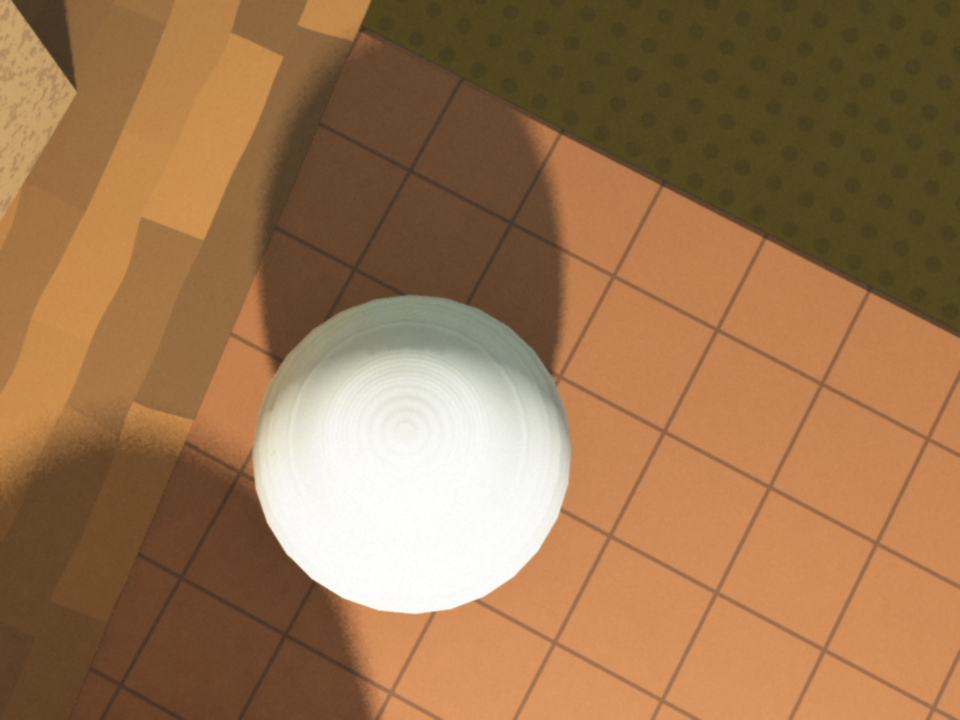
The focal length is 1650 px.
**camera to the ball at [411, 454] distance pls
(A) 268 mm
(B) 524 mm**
A

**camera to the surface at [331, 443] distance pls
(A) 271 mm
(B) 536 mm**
A

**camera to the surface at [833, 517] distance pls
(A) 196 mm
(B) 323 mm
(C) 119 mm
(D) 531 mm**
B

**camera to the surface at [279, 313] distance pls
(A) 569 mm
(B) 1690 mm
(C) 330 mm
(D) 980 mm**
C

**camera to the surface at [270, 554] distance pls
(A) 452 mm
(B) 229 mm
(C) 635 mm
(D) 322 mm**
D

